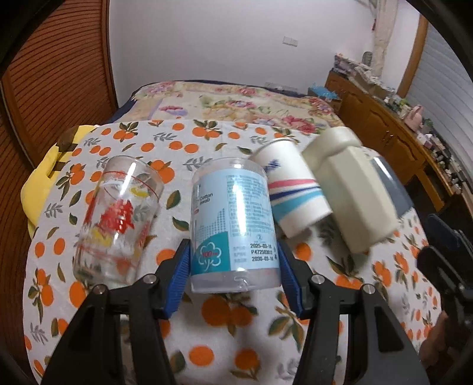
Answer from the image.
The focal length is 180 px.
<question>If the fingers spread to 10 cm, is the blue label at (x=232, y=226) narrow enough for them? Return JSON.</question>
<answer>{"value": true}</answer>
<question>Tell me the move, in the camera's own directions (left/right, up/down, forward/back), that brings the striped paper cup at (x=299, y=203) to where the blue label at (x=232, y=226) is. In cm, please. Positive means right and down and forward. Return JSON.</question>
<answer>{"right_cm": -5.7, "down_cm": 0.9, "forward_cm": -5.9}</answer>
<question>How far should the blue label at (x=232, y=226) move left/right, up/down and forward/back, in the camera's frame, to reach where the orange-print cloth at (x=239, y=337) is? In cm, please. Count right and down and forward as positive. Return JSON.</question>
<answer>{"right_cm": 0.5, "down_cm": 10.2, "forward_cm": 2.7}</answer>
